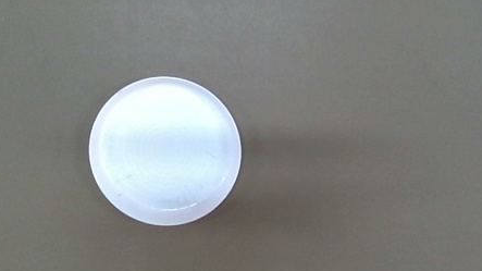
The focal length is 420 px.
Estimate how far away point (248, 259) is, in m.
0.555
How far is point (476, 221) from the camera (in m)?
0.550
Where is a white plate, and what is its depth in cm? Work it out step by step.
Position in the image: (164, 147)
Edges: (89, 151), (241, 151)
Size in the image = 241 - 89 = 152 px
Actual size ≈ 18.5 cm
Depth = focal length × actual size / size in the image = 420 × 18.5 / 152 = 51.1 cm
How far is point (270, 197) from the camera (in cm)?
54.1
